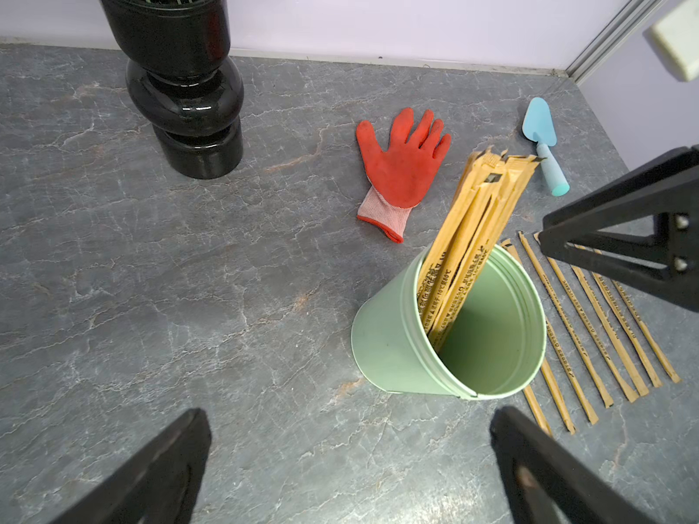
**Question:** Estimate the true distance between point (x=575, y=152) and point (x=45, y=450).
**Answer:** 0.825 metres

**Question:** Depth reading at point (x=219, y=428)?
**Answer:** 0.271 metres

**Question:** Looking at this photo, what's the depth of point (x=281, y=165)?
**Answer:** 0.387 metres

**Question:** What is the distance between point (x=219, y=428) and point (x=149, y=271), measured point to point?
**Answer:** 0.163 metres

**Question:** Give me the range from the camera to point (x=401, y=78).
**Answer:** 0.510 metres

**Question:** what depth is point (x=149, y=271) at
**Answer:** 0.302 metres

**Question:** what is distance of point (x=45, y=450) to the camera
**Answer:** 0.236 metres

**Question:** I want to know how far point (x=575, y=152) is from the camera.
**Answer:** 0.565 metres

